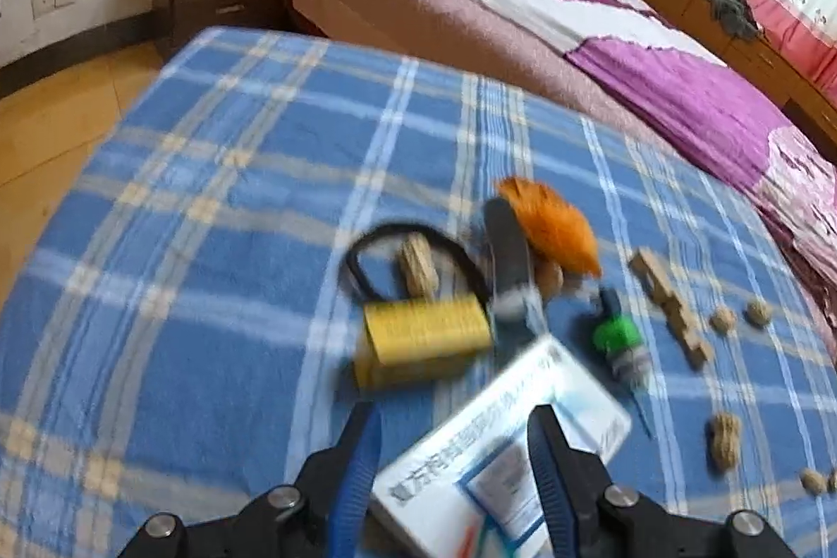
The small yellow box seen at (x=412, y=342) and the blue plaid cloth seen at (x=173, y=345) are 0.084 m apart.
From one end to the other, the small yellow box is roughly 0.043 m.
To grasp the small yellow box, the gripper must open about 0.027 m.
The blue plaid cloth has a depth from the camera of 0.125 m.
